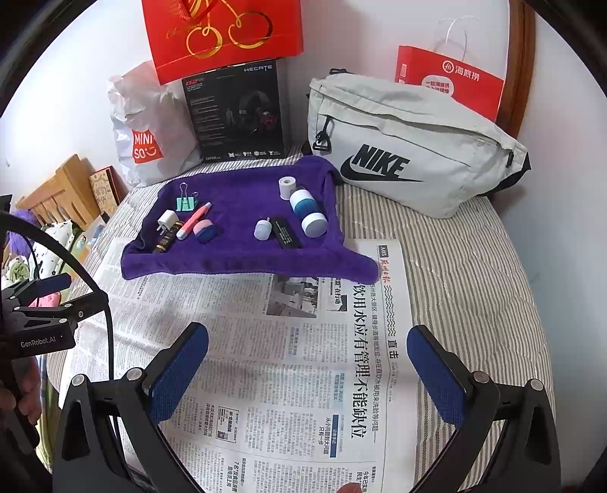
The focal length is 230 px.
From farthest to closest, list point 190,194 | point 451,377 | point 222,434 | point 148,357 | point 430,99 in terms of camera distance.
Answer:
1. point 190,194
2. point 430,99
3. point 148,357
4. point 222,434
5. point 451,377

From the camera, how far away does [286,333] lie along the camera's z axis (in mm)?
258

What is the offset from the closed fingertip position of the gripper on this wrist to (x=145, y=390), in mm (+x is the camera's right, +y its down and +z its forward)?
(-56, 8, -74)

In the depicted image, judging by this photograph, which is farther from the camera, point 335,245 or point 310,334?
point 335,245

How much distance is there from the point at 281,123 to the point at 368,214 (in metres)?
0.269

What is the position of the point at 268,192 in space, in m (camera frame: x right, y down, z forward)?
(-0.074, -0.121, 0.413)

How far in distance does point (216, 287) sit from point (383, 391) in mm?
246

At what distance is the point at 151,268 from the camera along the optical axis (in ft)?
1.021

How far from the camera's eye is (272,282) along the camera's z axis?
0.994ft

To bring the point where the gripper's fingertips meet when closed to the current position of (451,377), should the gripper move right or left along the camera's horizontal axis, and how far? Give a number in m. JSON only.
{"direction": "right", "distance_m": 0.050}

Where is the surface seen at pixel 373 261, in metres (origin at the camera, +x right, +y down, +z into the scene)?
(0.082, 0.005, 0.286)

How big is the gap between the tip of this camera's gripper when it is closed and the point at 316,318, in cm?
14.3

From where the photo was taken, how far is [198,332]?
0.097m

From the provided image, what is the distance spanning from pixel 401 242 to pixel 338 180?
166 mm

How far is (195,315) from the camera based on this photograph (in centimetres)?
27.3

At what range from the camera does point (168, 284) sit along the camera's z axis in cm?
30.5

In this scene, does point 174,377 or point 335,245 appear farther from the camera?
point 335,245

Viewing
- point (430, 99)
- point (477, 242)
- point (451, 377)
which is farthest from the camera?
point (477, 242)

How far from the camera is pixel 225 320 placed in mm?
269

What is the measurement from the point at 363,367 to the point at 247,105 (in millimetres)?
496

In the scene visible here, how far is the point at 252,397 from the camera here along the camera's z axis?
0.209 m

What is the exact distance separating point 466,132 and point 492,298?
0.250 metres

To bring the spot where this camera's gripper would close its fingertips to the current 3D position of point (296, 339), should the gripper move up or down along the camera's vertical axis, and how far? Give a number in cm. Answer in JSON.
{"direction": "down", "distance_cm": 5.5}

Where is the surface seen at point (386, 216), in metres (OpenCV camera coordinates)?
(0.130, -0.069, 0.372)

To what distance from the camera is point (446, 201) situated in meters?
0.329

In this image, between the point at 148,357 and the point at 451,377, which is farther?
the point at 148,357

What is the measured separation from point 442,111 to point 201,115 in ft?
1.557
